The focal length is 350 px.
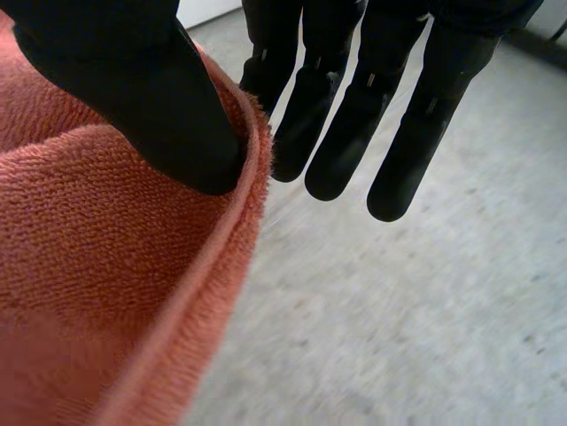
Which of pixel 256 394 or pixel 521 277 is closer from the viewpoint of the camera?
pixel 256 394

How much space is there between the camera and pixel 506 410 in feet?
1.707

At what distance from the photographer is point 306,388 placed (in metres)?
0.502

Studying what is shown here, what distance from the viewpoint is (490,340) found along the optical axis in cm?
57.8

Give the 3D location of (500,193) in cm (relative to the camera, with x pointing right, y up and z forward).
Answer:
(49.0, 3.6, 77.2)

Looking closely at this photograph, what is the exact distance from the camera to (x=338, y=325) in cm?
56.1

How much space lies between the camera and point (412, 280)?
62.4 centimetres

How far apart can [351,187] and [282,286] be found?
0.266 m

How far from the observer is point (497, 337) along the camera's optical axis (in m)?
0.583

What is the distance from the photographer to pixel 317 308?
0.572 m

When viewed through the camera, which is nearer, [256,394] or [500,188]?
[256,394]

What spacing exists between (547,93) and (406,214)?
2.358 feet

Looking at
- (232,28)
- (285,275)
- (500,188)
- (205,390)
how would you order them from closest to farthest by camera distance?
(205,390) → (285,275) → (500,188) → (232,28)

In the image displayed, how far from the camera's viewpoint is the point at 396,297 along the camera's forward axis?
1.971 ft

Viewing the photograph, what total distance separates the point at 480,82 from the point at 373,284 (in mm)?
774

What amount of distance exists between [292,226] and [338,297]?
0.154m

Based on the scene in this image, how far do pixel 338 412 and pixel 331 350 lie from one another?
8.4 centimetres

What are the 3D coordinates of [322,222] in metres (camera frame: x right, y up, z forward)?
(0.081, -0.023, 0.669)

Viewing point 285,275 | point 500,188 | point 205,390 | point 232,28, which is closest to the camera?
point 205,390

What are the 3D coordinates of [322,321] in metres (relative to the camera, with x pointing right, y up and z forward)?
(0.068, -0.179, 0.560)

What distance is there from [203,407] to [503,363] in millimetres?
475

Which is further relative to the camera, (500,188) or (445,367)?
(500,188)

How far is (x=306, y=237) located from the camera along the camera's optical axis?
25.39 inches
